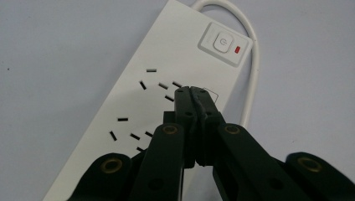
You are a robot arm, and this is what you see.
is the switch near <222, 42> closer than 7 centimetres to the camera
Return JSON.
Answer: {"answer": false}
From the camera's point of view, is the strip near <138, 100> more than 20 centimetres away? Return JSON.
Answer: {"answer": false}
Point <22, 155> or point <216, 136>: which one is nearer the camera? Return JSON.
Answer: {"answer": "point <216, 136>"}
Which one is more distant from the lens: point <286, 100> or point <246, 151>? Return JSON.
Answer: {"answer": "point <286, 100>"}
How far apart, point to point, are the strip near <138, 100> and the switch near <222, 42>, in cm? Return JSON.
Answer: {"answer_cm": 8.5}
How far away does point <351, 83> sit from the point where this was shot, in cm? Return JSON.
Answer: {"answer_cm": 18.5}
Check whether the distance from the camera to point <150, 93> is below 25 centimetres. Return JSON.
Answer: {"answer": true}
How far does point <161, 62> lie from the point of view of this shot, in cm? Return JSON.
Answer: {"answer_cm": 14.7}
